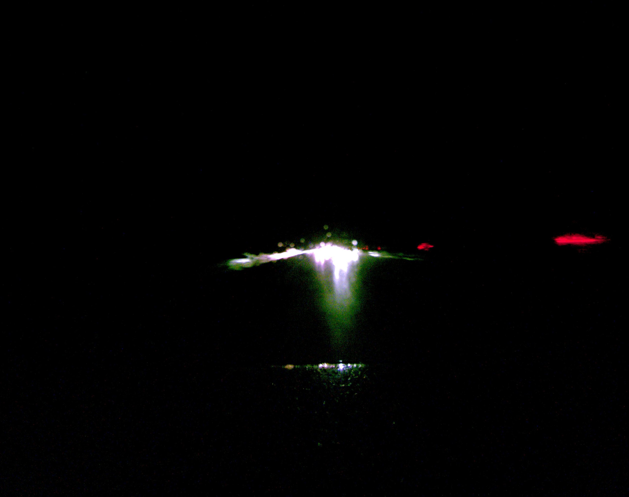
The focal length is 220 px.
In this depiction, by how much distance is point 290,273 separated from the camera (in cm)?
1500

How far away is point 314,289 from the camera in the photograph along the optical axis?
9.25m

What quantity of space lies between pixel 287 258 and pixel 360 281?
2524 centimetres

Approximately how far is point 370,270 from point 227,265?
9.45 metres

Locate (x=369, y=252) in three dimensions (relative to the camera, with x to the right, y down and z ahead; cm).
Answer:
(1184, 30, 4830)

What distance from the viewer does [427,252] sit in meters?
22.6

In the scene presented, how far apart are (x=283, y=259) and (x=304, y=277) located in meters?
20.6

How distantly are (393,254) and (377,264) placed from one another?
1461cm

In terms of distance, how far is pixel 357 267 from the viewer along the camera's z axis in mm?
17670

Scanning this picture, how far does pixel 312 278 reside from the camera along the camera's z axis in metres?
12.5

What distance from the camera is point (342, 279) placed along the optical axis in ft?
38.1

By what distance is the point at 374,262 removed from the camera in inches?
900

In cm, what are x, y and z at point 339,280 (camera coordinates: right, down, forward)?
(119, 150, 1110)

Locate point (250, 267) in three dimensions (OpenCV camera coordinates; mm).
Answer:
(-4873, 1229, 16561)

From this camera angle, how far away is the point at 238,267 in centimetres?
1419

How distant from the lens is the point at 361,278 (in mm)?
11432

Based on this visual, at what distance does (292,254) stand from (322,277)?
3297 cm
